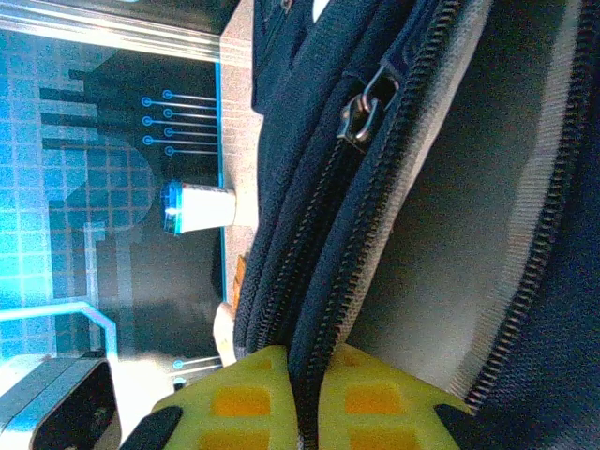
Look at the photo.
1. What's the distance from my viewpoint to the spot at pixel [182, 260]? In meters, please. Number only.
0.747
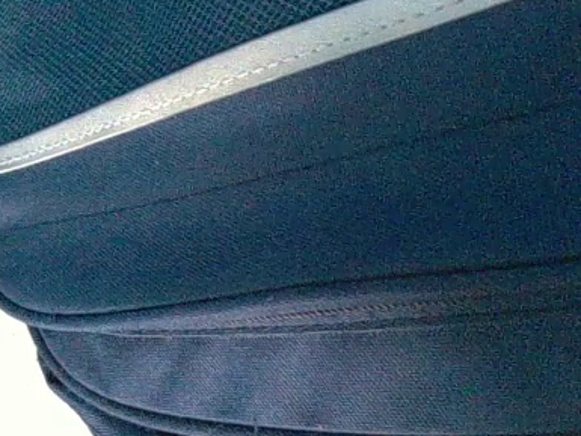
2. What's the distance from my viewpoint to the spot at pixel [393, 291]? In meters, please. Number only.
0.126
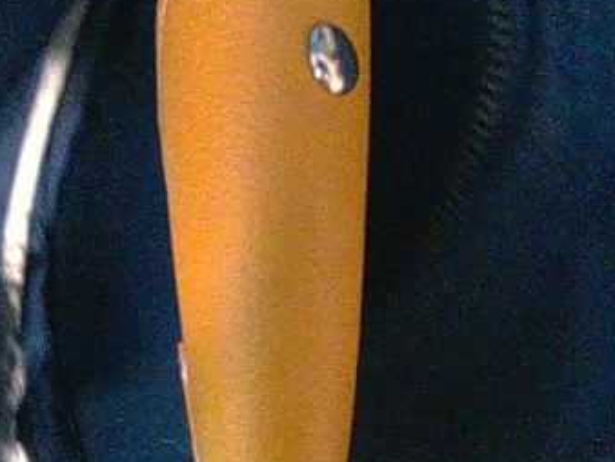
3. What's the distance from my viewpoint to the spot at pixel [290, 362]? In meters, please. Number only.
0.057
